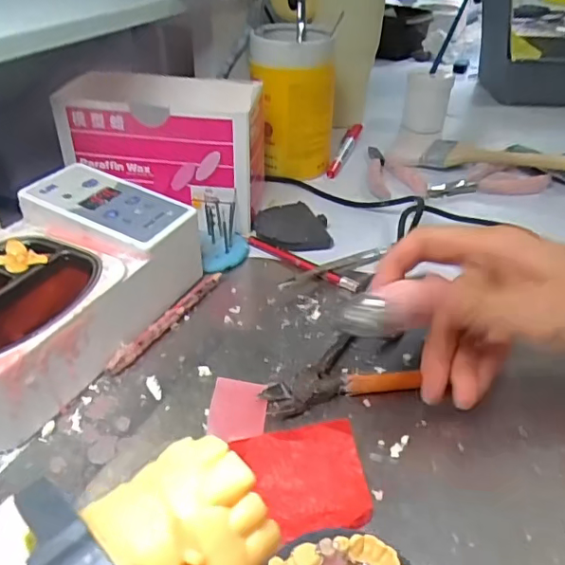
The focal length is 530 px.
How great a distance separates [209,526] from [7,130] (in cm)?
43.7

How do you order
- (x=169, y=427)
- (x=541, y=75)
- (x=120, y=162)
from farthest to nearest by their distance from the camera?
(x=541, y=75) > (x=120, y=162) > (x=169, y=427)

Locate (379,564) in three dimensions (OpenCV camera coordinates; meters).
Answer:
(0.037, 0.108, 0.204)

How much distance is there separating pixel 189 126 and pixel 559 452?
324mm

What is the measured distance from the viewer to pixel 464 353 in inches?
11.42

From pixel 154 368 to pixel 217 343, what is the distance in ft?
0.142

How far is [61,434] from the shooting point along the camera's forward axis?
0.287 metres

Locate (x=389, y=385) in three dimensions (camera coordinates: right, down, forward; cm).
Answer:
(6.3, 6.1, 31.6)

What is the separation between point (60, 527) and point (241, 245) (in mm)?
355

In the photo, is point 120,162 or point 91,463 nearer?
point 91,463

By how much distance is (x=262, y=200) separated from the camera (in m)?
0.507

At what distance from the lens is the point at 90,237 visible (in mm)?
344

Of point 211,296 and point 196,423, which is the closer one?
point 196,423

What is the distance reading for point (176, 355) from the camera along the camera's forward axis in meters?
0.337

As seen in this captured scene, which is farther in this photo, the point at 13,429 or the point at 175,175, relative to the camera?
the point at 175,175

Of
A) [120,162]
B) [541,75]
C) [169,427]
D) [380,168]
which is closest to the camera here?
[169,427]

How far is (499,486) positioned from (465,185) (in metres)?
0.337

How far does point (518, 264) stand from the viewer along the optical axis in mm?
267

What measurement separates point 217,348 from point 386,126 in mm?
465

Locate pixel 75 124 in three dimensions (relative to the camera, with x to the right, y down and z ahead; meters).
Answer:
(-0.162, -0.123, 0.418)

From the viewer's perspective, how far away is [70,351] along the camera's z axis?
0.291 meters

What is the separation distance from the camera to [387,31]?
2.858ft

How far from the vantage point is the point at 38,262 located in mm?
324
